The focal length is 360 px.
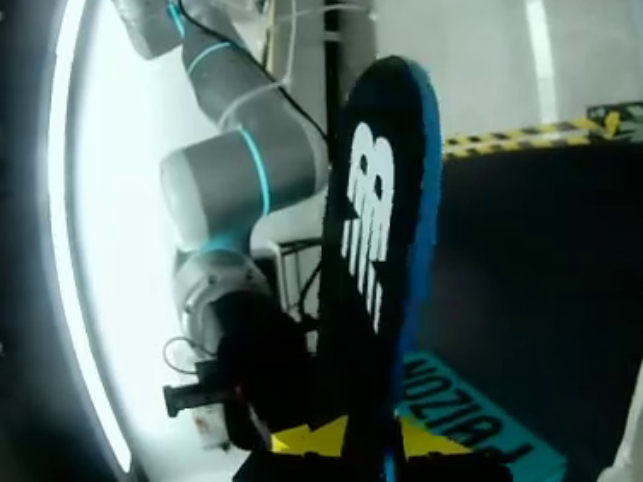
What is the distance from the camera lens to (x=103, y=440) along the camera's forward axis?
2.454m

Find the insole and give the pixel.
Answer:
(368, 221)

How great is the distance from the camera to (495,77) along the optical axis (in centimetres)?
135.2

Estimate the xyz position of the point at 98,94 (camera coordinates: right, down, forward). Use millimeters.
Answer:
(-1982, -1308, 2531)

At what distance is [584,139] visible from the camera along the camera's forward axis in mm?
950

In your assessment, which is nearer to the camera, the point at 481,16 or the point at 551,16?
the point at 551,16

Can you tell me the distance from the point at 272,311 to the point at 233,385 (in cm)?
7.8

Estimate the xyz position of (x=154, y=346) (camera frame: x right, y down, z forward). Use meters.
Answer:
(-1.527, 0.885, 2.904)

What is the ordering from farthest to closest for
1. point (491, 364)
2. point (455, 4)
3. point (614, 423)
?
point (455, 4), point (491, 364), point (614, 423)

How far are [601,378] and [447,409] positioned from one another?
0.255 meters

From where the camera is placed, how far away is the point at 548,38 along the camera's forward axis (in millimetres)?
1017

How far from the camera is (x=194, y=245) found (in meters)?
0.338

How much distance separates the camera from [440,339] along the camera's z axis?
25.01 inches

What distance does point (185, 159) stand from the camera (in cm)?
30.8

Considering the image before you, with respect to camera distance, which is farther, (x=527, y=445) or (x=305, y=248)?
(x=305, y=248)

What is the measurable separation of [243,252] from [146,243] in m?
2.780

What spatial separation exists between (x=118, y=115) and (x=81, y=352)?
1.953 metres

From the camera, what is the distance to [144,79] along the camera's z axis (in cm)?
260.5
